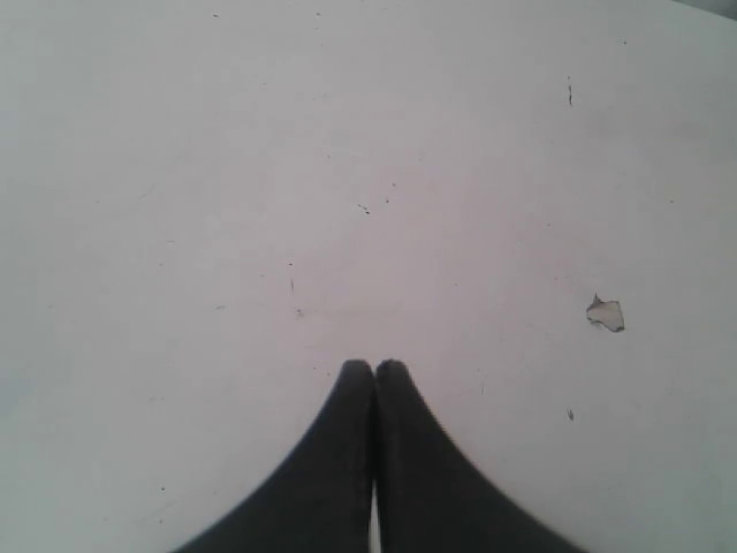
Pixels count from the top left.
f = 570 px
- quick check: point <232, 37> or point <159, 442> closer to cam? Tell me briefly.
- Point <159, 442> is nearer.
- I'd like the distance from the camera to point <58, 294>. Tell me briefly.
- Maybe 25.0cm.
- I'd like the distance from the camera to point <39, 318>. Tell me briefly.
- Roughly 24.1cm.
